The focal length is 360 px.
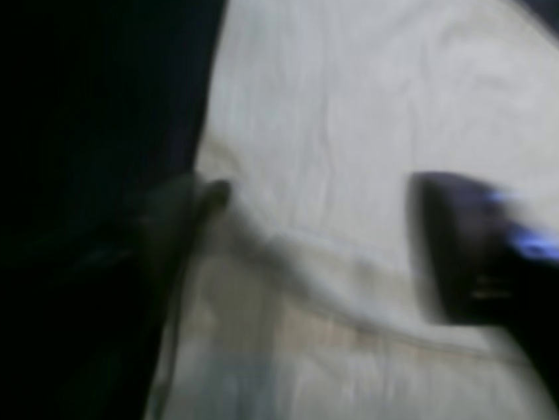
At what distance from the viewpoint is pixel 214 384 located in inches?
5.96

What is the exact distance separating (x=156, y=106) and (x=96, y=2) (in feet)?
0.184

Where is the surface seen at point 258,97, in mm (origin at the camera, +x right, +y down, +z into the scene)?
(-11, -59, 193)

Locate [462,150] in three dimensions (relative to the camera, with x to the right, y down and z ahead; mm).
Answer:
(132, -43, 247)

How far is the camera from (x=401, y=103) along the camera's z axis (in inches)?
9.16

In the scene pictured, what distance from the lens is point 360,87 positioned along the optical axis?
223mm

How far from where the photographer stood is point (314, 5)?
22.4cm

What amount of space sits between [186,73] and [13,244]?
0.103 metres

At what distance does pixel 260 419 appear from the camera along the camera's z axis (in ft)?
0.505

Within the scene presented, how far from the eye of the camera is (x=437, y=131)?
24.1cm

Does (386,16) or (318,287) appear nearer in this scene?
(318,287)

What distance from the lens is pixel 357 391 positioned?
0.561 feet

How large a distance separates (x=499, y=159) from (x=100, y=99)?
26.6cm

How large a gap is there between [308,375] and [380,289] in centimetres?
5.9

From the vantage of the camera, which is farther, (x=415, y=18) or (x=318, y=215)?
(x=415, y=18)

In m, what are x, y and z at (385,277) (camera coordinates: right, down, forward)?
(0.059, 0.037, 0.194)

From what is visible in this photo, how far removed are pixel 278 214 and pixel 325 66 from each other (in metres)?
0.099

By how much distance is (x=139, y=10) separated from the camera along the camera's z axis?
0.181m

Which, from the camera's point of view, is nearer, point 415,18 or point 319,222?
point 319,222

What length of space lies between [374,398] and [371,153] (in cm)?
13.3

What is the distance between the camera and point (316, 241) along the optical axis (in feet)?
0.604
